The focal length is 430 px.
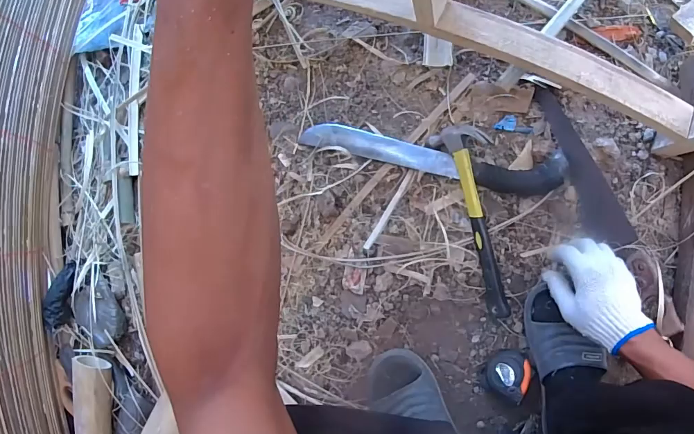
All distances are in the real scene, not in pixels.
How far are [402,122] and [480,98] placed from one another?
0.118m

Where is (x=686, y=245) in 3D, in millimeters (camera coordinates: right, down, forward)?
(463, 36, 451)

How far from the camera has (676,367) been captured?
0.324m

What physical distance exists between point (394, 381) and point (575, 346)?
9.93 inches

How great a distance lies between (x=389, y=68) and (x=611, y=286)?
437 mm

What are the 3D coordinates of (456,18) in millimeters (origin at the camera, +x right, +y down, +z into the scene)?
(127, -257, 493)

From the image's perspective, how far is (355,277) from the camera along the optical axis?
23.64 inches

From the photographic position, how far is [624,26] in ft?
1.716

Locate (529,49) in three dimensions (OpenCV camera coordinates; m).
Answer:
(0.216, -0.213, 0.466)

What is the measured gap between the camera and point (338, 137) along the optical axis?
0.620 metres

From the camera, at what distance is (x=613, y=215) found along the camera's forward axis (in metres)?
0.487

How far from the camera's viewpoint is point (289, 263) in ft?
2.075

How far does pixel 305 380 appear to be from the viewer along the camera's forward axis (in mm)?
607

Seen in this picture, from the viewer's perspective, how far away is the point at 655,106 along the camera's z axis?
0.421 m

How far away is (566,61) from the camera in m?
0.453
